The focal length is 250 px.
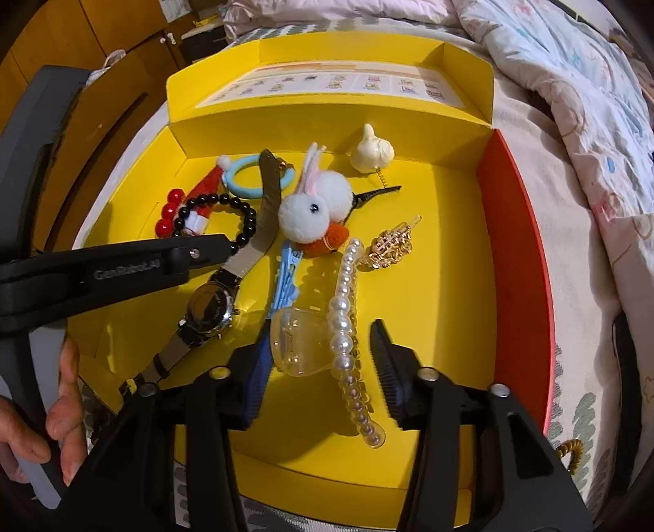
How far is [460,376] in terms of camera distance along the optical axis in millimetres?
119

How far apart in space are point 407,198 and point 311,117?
0.106 meters

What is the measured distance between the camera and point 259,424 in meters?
0.121

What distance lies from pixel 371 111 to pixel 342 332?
6.57 inches

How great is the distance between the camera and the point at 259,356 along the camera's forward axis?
90 millimetres

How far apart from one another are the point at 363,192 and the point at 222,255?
113 mm

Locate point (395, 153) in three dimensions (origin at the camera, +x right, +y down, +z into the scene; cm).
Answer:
(6.4, -9.5, 20.0)

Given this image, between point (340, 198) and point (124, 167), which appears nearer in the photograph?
point (340, 198)

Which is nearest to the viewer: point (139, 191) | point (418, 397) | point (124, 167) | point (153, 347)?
point (418, 397)

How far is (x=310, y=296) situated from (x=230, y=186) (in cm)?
10.9

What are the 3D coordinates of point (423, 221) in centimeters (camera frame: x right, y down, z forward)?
(7.2, -3.0, 17.0)

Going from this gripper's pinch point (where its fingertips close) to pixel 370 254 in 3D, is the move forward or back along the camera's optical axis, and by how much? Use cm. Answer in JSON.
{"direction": "forward", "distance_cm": 2.7}

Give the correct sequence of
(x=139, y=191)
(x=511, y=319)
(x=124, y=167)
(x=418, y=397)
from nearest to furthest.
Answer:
(x=418, y=397), (x=511, y=319), (x=139, y=191), (x=124, y=167)

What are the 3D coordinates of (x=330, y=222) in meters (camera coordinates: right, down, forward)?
(0.004, -0.023, 0.145)

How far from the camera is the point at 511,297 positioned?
0.119 m

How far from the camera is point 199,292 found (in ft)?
0.502

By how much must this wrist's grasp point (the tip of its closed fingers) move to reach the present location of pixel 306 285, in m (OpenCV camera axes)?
(-0.011, -0.023, 0.028)

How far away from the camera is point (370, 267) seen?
0.152 m

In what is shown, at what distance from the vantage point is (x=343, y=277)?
0.125 meters

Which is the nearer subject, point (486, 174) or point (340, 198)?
point (340, 198)

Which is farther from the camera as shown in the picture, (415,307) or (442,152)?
(442,152)

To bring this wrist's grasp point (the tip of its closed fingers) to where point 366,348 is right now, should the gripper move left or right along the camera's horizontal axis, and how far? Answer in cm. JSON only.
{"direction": "right", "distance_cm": 2.4}

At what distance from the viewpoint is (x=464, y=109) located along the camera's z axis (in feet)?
0.535

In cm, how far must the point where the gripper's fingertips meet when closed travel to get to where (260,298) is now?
5.1

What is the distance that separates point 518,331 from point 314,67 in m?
0.353

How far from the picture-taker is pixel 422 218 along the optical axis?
17.1cm
